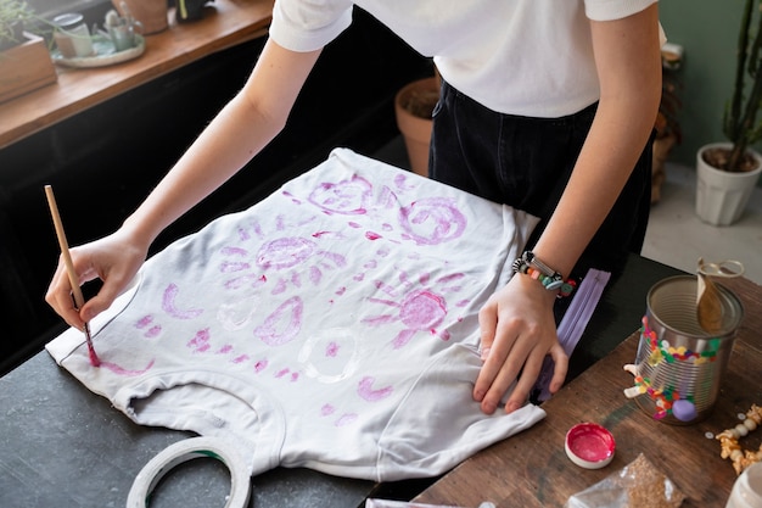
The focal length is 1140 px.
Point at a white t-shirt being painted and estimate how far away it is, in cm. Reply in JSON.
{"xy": [318, 325], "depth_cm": 106.2}
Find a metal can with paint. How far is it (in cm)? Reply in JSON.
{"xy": [682, 352], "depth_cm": 88.0}
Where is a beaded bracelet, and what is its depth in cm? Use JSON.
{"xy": [543, 274], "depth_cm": 102.3}
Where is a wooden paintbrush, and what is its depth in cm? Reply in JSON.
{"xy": [69, 269], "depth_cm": 104.4}
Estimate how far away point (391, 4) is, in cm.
110.0
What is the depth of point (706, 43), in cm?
210.0
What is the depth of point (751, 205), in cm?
219.5
